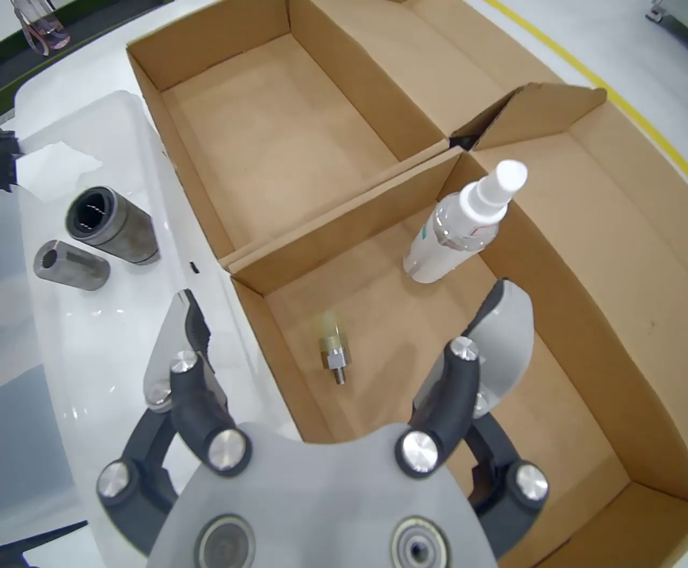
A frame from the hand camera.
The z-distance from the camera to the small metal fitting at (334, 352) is 21.0 centimetres.
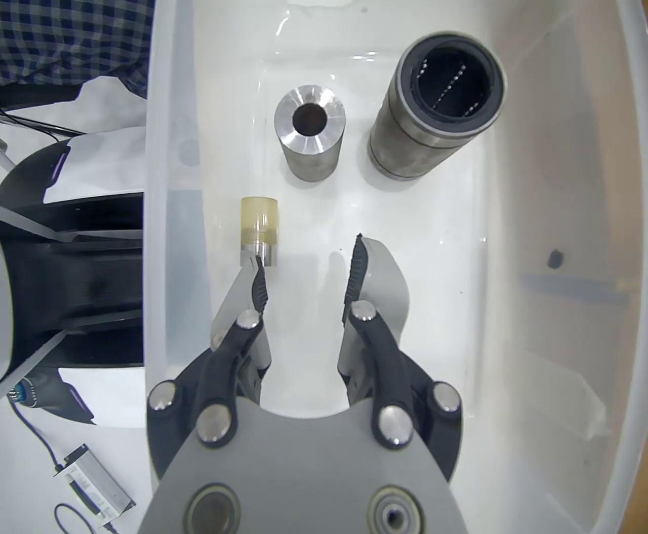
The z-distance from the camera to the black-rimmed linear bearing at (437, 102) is 13.4 centimetres.
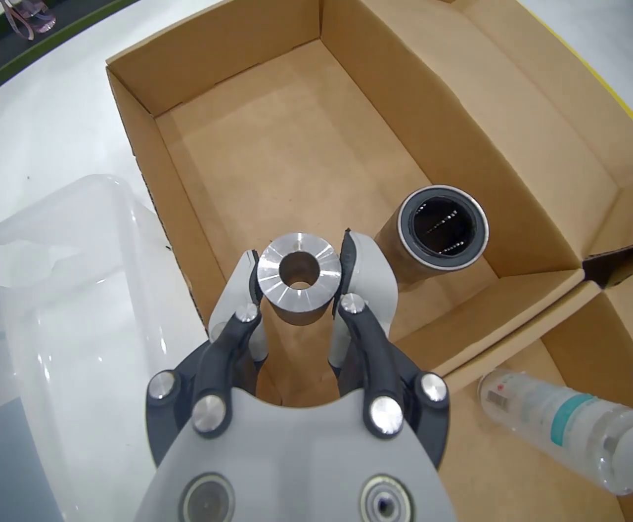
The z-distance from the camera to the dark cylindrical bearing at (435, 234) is 15.8 centimetres.
